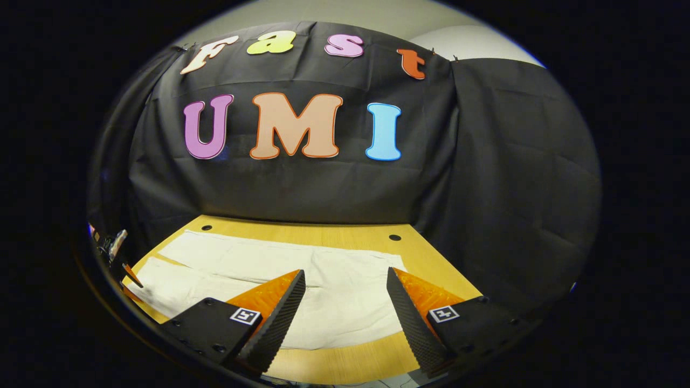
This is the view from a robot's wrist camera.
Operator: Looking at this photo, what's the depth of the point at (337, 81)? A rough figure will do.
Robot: ~0.58 m.
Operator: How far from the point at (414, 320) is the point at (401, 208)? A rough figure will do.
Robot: ~0.77 m.
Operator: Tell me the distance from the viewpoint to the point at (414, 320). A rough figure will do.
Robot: ~0.07 m.
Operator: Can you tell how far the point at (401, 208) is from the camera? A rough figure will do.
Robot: ~0.81 m.
